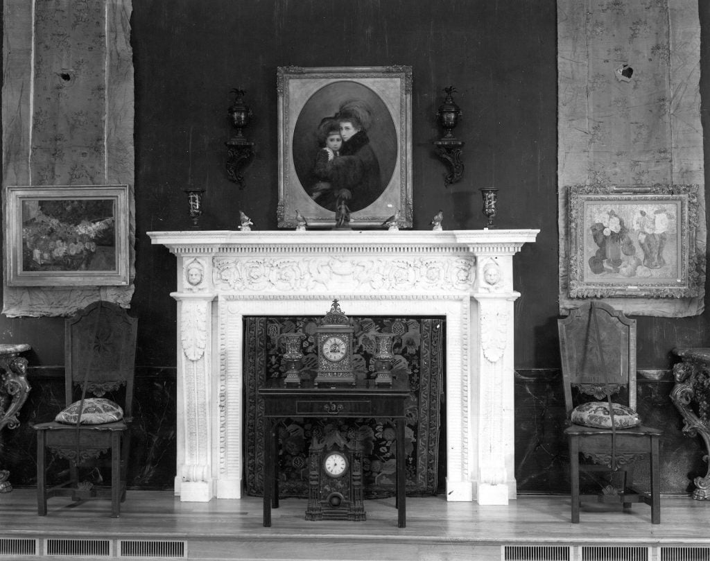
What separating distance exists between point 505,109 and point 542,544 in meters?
2.94

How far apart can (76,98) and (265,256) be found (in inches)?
70.9

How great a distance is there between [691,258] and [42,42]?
4850 millimetres

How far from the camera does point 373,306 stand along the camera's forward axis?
17.9 ft

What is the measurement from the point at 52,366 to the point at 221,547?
201 centimetres

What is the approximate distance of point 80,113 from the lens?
5660 mm

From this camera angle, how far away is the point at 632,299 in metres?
5.56

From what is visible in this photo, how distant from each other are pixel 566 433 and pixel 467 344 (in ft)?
2.97

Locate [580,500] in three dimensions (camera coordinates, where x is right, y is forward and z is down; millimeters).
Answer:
(1493, 5223, 1454)

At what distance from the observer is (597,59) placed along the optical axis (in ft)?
18.2

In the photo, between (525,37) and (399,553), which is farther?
(525,37)

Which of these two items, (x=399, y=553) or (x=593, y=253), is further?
(x=593, y=253)

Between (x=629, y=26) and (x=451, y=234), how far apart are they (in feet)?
6.47

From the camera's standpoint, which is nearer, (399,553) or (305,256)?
(399,553)

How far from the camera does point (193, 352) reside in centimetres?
539

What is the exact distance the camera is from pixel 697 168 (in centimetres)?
550

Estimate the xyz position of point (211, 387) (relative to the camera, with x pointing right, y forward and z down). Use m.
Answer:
(-0.99, 5.46, 0.74)

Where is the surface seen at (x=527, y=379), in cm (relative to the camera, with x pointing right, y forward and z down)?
(122, 558, 70)

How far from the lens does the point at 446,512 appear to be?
5074mm

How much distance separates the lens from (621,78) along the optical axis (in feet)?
18.1

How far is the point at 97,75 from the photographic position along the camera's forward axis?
18.5 ft
